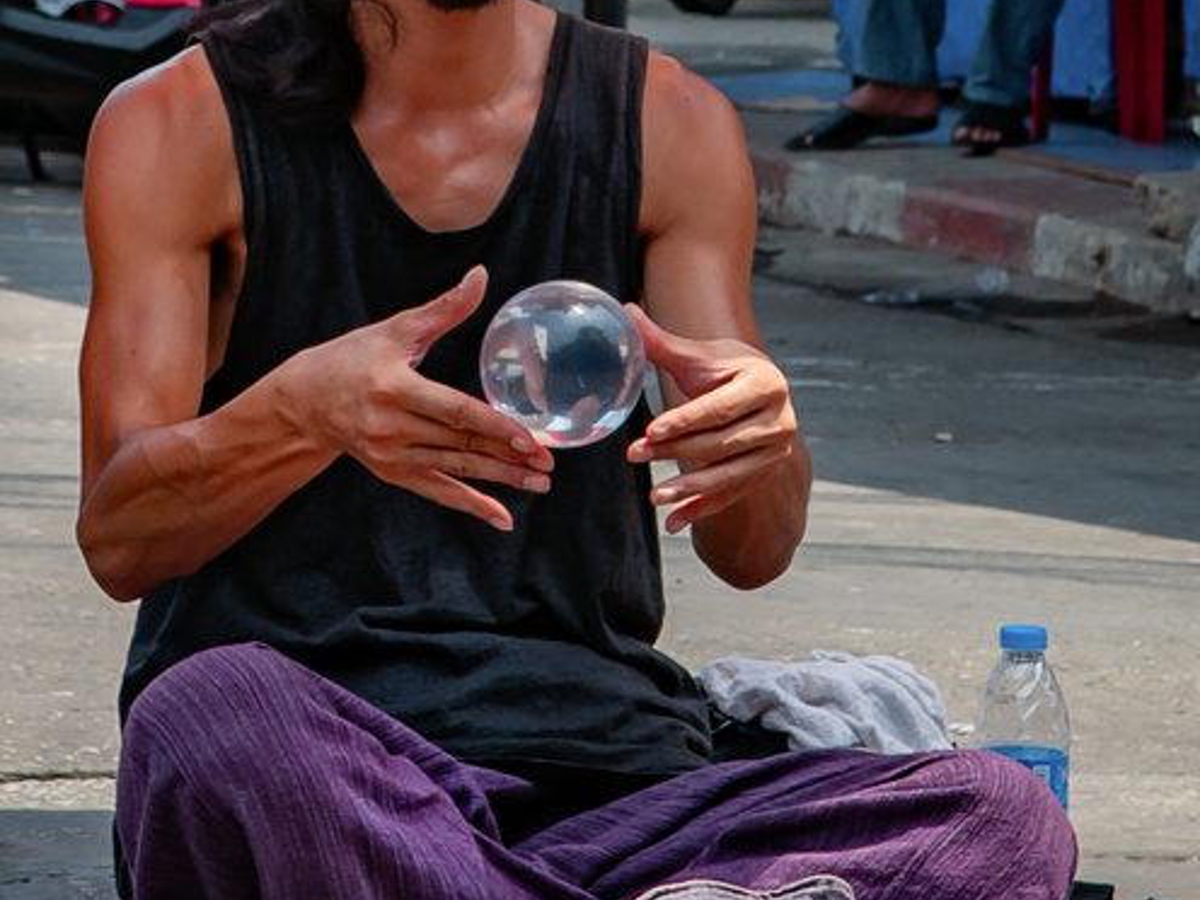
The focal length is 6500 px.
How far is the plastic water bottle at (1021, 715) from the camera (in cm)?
680.9
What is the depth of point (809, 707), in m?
6.171
